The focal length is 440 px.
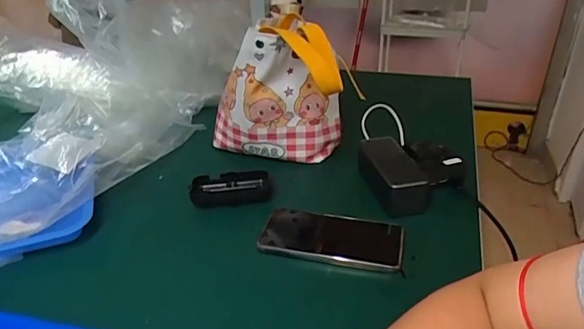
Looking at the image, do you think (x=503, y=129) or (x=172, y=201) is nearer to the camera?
(x=172, y=201)

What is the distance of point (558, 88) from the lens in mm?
1858

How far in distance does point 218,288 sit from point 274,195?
18.0cm

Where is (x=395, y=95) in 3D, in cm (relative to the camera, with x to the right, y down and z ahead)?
(24.4, -16.3, 105.1)

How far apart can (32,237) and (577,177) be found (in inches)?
69.04

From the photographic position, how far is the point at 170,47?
72.0 centimetres

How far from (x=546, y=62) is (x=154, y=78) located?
171.6 cm

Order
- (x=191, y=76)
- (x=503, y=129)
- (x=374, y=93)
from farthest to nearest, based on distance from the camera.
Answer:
1. (x=503, y=129)
2. (x=374, y=93)
3. (x=191, y=76)

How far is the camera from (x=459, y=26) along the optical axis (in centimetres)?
181.1

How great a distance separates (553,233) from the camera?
1.698m

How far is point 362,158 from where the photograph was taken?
0.623 m

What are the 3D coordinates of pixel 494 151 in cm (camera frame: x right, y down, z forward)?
(93.6, -6.2, 204.4)

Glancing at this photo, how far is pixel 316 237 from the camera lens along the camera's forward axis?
73.4 centimetres

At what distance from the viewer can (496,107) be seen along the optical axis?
1944 mm

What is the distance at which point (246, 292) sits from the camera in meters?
0.657

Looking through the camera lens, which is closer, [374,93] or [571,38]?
[374,93]

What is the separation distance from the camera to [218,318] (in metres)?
0.665

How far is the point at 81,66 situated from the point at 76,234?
16.51 inches

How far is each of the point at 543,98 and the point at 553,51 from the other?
20.0cm

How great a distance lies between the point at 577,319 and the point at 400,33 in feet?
5.316

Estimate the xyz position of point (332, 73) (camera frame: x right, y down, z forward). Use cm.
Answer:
(5.0, -11.2, 54.9)

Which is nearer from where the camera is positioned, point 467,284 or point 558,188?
point 467,284

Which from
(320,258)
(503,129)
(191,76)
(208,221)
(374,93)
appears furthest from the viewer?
(503,129)
